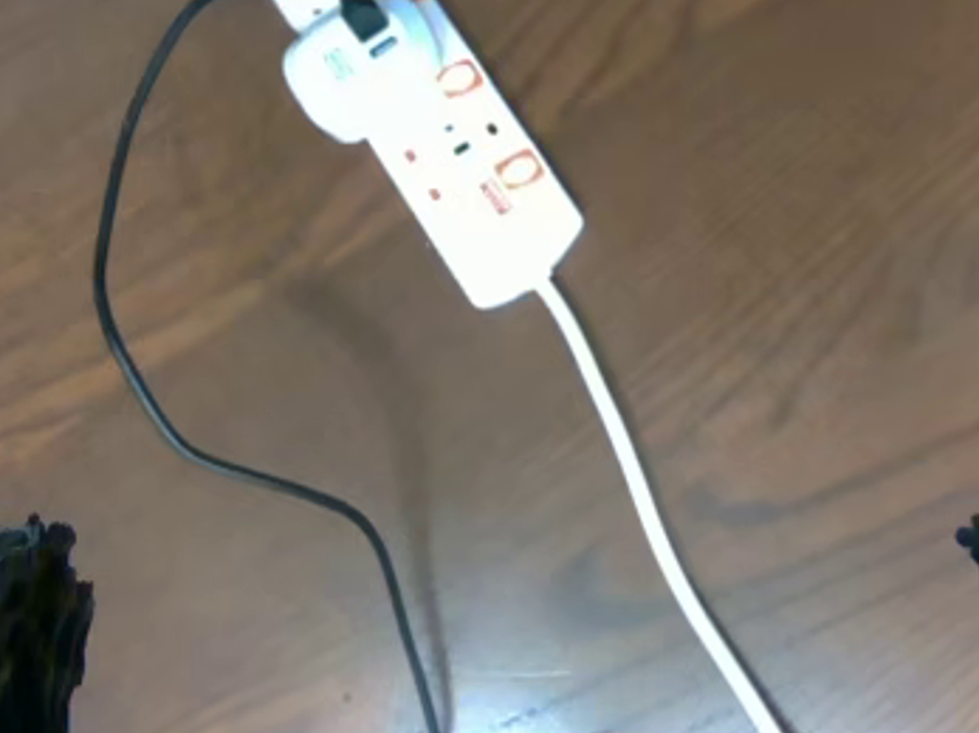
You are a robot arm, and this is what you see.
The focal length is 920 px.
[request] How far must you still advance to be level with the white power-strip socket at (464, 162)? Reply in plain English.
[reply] About 336 mm along the axis.
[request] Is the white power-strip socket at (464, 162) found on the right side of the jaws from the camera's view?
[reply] No
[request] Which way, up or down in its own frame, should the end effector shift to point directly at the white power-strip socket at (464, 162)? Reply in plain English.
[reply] Move down.
